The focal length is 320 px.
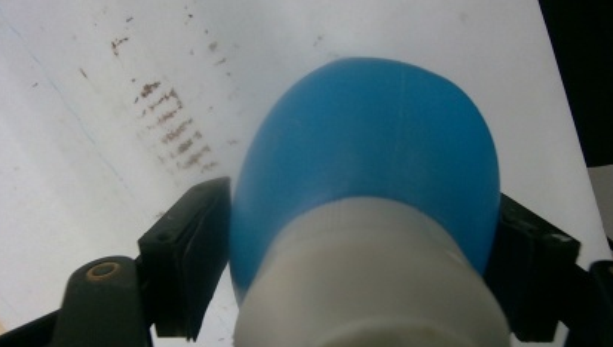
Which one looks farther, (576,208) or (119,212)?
(119,212)

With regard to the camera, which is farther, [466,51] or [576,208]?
[576,208]

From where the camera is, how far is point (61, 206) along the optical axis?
25.7 centimetres

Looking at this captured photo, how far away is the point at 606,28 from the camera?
288mm

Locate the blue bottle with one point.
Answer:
[368, 153]

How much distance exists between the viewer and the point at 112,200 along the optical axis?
0.823 feet

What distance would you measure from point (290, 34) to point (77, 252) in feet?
0.815

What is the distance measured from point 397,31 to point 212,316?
26.3cm

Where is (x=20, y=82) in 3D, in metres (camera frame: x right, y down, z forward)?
(-0.203, -0.065, 0.228)

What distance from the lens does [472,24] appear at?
19.1cm

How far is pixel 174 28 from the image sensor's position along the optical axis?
20.7 cm

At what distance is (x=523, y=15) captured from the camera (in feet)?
0.613

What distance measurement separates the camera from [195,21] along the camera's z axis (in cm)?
20.5

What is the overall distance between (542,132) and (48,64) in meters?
0.334

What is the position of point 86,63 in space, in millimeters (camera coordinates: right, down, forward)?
(-150, -76, 219)

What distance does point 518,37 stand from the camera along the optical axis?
0.190 meters

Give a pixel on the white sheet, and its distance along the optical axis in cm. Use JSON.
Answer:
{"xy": [82, 146], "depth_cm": 23.9}

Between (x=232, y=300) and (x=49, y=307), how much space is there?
6.88 inches

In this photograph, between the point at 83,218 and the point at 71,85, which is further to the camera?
the point at 83,218
